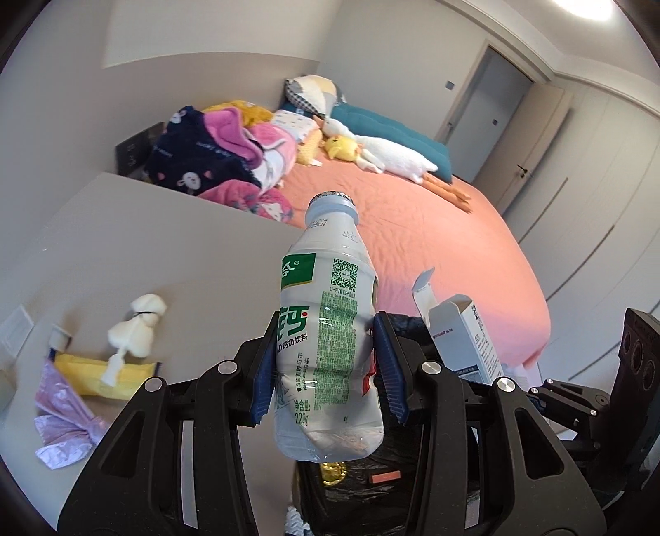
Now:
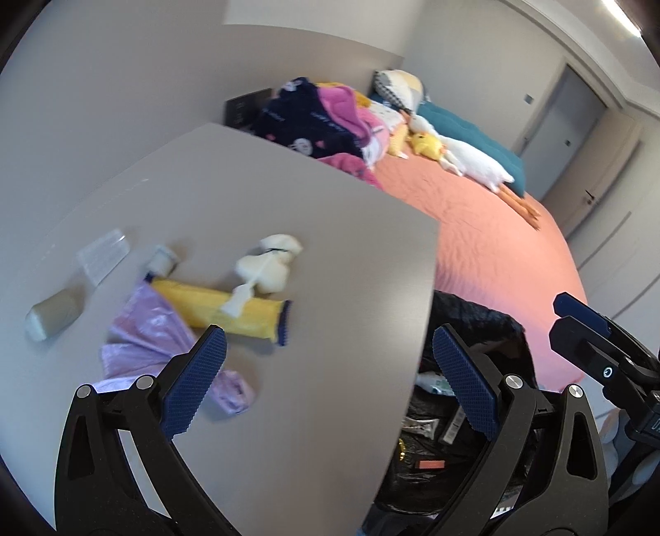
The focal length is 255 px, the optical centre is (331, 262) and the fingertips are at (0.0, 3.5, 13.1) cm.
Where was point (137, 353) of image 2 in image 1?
[57, 423]
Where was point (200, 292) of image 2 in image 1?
[88, 364]
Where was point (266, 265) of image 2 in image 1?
[132, 331]
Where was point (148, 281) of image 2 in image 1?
[51, 358]
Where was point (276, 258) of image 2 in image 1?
[142, 322]
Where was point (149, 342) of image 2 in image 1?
[59, 413]
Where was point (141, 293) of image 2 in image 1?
[48, 370]
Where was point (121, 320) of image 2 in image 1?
[39, 395]
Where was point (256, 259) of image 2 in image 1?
[125, 326]
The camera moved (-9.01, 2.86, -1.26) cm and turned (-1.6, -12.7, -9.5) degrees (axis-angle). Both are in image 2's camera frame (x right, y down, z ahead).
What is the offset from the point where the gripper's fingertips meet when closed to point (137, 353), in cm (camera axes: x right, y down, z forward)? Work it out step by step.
In image 1: (57, 423)
Lens distortion: too large to triangulate
Estimated depth ≈ 15.8 cm
Right of the camera ≈ -16.3 cm
Down from the camera ≈ 7.7 cm
From the fingertips = (right, down, depth) - fingertips = (-16.3, 7.7, 15.8) - (0.0, 3.5, 13.1) = (-16.3, 4.2, 2.7) cm
Would closing now pinch that exact spot? no
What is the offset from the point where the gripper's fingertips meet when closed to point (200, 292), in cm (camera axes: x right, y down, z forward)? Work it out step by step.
In image 1: (88, 364)
Lens distortion: too large to triangulate
Estimated depth ≈ 20.3 cm
Right of the camera ≈ -11.6 cm
Down from the camera ≈ 2.7 cm
From the fingertips = (right, down, depth) - fingertips = (-11.6, 2.7, 20.3) - (0.0, 3.5, 13.1) = (-11.6, -0.8, 7.2) cm
Would closing now pinch that exact spot? no
